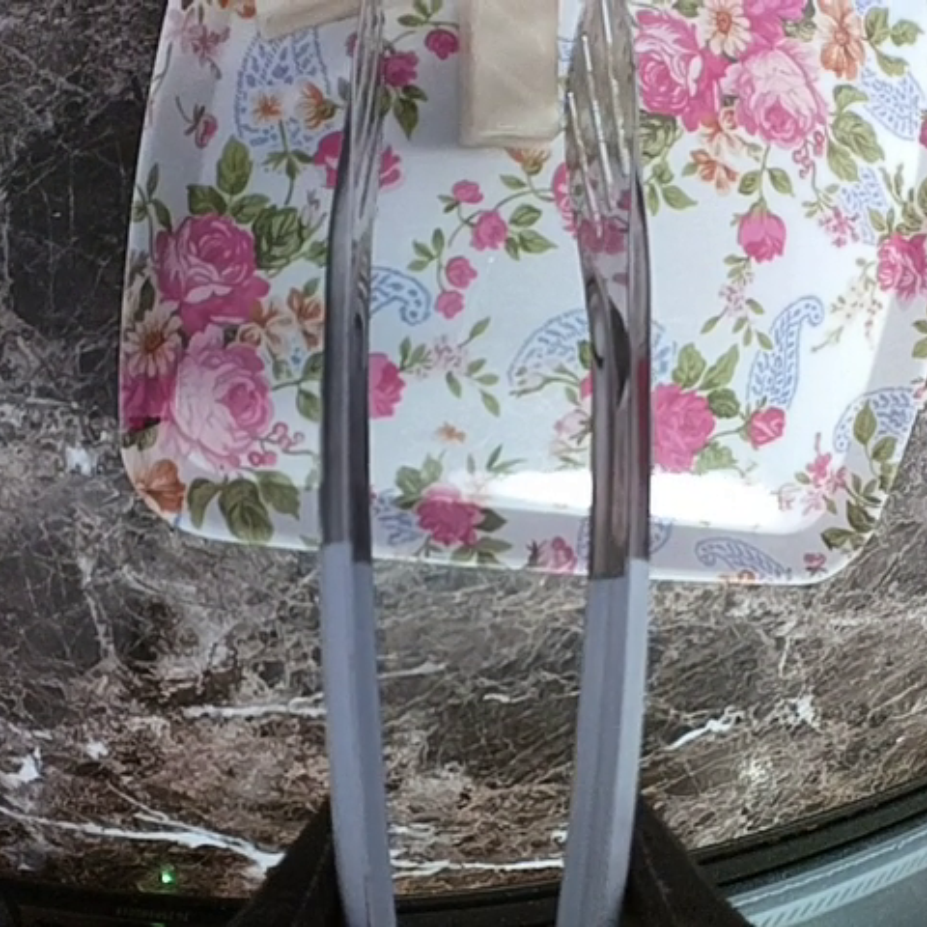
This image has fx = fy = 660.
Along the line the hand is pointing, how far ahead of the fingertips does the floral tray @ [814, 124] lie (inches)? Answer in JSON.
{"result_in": 4.2}
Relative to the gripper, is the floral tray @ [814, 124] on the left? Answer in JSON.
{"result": false}
